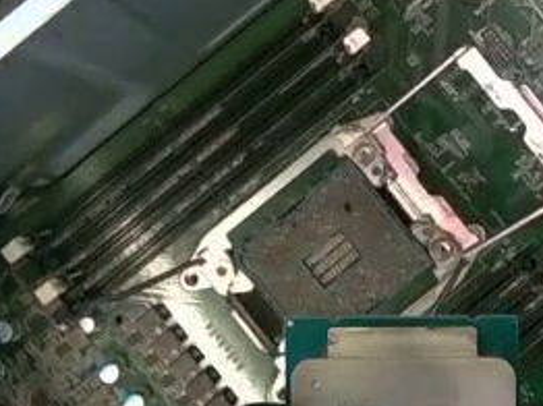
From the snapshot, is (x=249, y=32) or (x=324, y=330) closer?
(x=324, y=330)

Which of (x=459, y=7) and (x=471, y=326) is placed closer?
(x=471, y=326)

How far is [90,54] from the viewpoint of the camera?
0.240 metres

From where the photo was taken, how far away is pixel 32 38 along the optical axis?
182 millimetres

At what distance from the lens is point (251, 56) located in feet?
1.046

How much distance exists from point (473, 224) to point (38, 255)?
0.538 ft

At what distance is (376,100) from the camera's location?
316 millimetres

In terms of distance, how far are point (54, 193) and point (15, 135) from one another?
65 mm

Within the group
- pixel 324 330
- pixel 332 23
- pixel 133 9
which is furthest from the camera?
pixel 332 23

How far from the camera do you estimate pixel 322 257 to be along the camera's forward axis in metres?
0.317

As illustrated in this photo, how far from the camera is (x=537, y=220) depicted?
30.9cm

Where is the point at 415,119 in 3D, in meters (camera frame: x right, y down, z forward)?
(0.056, -0.033, 0.314)

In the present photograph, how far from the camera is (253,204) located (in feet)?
1.054

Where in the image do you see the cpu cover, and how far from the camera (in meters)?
(423,166), 0.314 meters

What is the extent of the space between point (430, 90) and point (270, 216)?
0.257ft

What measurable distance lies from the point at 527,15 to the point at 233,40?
0.380 feet

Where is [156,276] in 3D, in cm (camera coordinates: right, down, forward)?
(-4.3, 2.7, 32.1)

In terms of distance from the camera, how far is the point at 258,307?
0.321m
